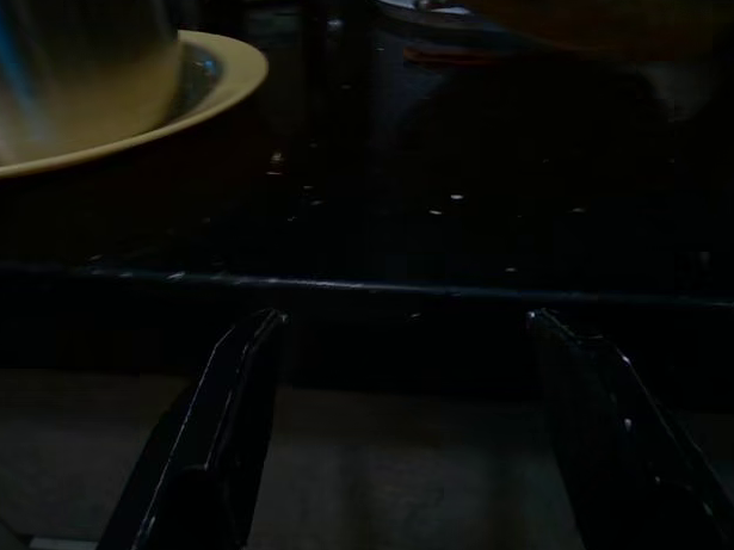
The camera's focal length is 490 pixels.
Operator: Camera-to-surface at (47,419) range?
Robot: I'd say 213 millimetres.
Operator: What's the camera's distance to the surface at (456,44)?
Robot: Roughly 340 millimetres from the viewpoint.
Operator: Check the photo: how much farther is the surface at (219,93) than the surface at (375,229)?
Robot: Something like 65 millimetres.
